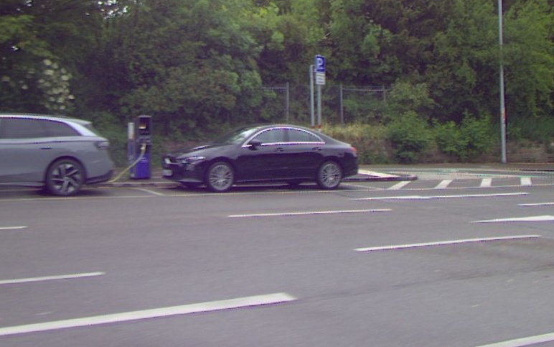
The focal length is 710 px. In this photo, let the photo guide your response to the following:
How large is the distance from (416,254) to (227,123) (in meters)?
14.9

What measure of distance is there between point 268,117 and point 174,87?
659 centimetres

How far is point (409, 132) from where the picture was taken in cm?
2506

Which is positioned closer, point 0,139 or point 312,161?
point 0,139

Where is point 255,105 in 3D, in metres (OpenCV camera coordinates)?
(-0.87, -2.48, 26.80)

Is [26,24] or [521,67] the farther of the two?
[521,67]

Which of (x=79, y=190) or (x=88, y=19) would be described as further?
(x=88, y=19)

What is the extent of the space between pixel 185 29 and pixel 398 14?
30.5 ft

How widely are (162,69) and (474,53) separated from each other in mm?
12032

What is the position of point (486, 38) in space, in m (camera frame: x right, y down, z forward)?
(7.91, -4.96, 27.47)

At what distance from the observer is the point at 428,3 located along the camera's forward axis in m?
28.0

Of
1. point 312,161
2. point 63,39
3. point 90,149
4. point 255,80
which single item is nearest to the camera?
point 90,149

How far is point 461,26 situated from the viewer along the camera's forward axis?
2790 cm

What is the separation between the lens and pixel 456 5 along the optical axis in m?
27.4

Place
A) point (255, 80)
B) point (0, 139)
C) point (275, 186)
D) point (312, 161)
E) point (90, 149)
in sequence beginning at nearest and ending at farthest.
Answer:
1. point (0, 139)
2. point (90, 149)
3. point (275, 186)
4. point (312, 161)
5. point (255, 80)

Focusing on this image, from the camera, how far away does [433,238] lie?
896 cm

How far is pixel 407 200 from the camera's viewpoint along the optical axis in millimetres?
13111

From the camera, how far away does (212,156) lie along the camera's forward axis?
14.9 m

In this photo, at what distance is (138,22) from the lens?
2263 cm

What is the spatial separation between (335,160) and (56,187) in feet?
21.0

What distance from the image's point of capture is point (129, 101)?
2103 centimetres

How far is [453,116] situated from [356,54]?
4.95 m

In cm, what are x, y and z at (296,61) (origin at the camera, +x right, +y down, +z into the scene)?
(71, -409, 2680)
